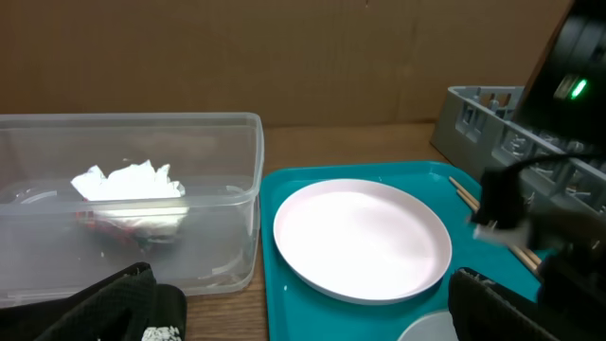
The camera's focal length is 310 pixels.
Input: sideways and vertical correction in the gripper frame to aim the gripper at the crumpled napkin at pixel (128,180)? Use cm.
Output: left 18.9 centimeters / down 8.1 centimeters
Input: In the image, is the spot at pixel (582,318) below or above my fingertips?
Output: below
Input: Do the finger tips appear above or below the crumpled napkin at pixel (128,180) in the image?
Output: below
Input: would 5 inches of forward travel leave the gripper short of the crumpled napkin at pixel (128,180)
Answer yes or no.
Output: yes
